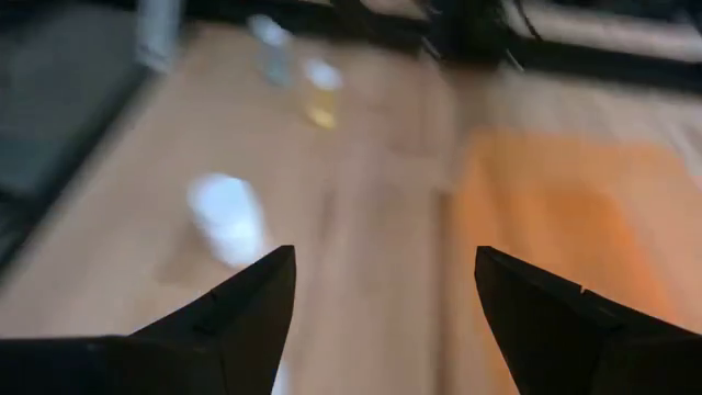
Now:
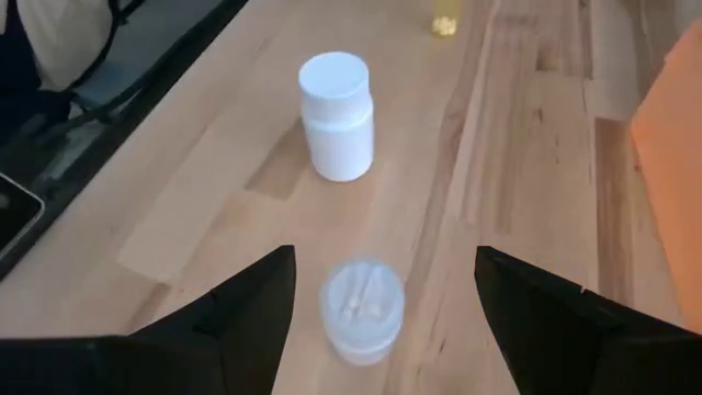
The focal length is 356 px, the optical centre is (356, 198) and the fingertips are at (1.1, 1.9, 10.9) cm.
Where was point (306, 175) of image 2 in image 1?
[206, 264]
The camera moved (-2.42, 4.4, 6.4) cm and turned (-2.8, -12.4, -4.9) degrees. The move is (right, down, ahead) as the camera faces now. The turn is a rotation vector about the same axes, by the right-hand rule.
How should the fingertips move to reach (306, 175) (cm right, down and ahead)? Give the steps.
In image 1: (206, 264)
Lens distortion: small
Without the rotation = (206, 264) rotated by (2.8, 12.4, 4.9) degrees = (287, 234)
Disparity in y = 234 − 175 = 59 px
Pixels from centre = 234 − 198 = 36 px
Depth = (focal length × move down − pixels from centre × move ahead) / disparity = (356 × 4.4 − 36 × 6.4) / 59 = (1566.4 − 230.4) / 59 = 1336 / 59 = 22.6 cm
Right of the camera = (x − centre x) × depth / focal length = (306 − 356) × 22.6 / 356 = -3.2 cm
Down from the camera = (y − centre y) × depth / focal length = (175 − 198) × 22.6 / 356 = -1.5 cm
Offset = (right, down, depth) − fingertips = (-3.2, -1.5, 22.6) − (1.1, 1.9, 10.9) = (-4.3, -3.4, 11.7) cm
Would the fingertips close on that exact spot? no
